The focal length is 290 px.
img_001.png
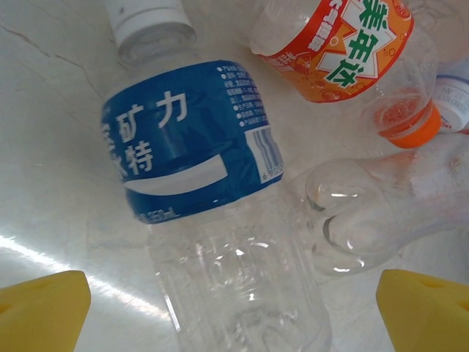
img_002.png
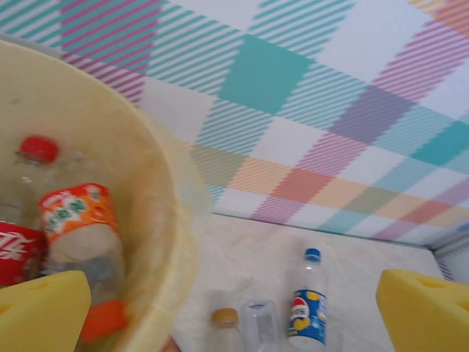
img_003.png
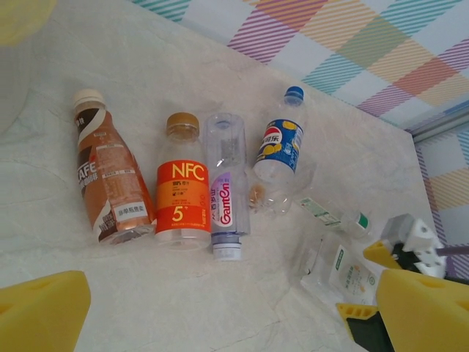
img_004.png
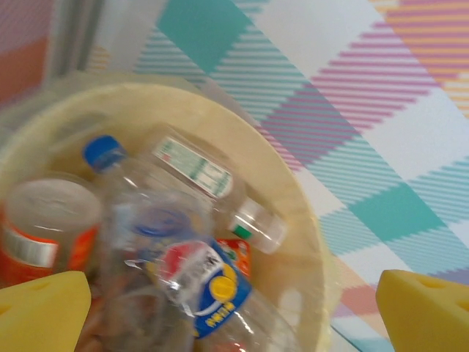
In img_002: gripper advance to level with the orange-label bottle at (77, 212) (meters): 0.12
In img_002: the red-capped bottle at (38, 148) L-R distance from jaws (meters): 0.18 to the left
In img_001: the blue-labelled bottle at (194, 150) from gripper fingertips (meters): 0.05
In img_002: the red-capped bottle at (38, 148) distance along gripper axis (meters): 0.18
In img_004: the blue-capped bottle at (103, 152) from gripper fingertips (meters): 0.18
